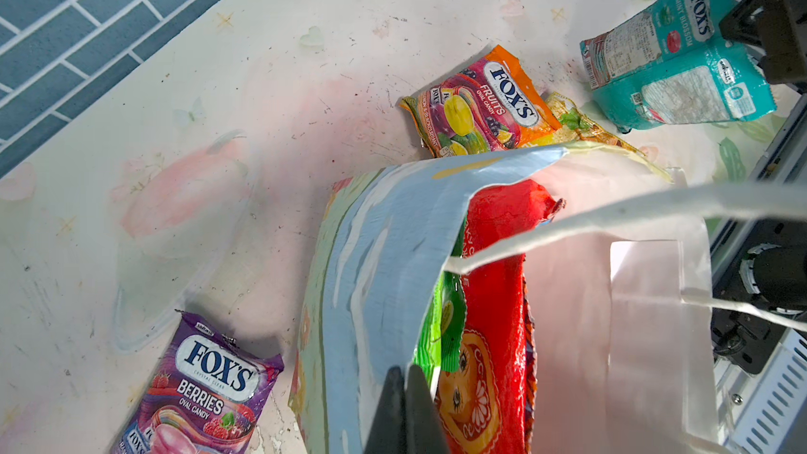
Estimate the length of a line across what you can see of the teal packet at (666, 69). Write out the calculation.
Actual span ≈ 14.5 cm
Edges: (594, 100), (733, 42)
Span in the image = √((733 − 594)² + (100 − 42)²) = 151 px
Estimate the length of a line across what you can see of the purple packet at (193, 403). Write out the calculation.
Actual span ≈ 11.9 cm
Edges: (151, 382), (251, 432)
Span in the image = √((251 − 151)² + (432 − 382)²) = 112 px
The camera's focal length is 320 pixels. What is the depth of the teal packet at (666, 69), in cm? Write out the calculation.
Depth = focal length × actual span ÷ span in the image = 320 × 14.5 ÷ 151 = 30.7 cm
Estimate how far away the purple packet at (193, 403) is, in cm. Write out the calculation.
Depth = focal length × actual span ÷ span in the image = 320 × 11.9 ÷ 112 = 34.0 cm
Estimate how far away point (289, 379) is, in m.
0.351
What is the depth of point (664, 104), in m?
0.325
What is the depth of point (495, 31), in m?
0.455
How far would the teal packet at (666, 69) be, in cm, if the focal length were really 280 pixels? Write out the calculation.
Depth = focal length × actual span ÷ span in the image = 280 × 14.5 ÷ 151 = 26.9 cm
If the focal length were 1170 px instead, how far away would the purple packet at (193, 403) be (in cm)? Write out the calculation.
Depth = focal length × actual span ÷ span in the image = 1170 × 11.9 ÷ 112 = 124.3 cm
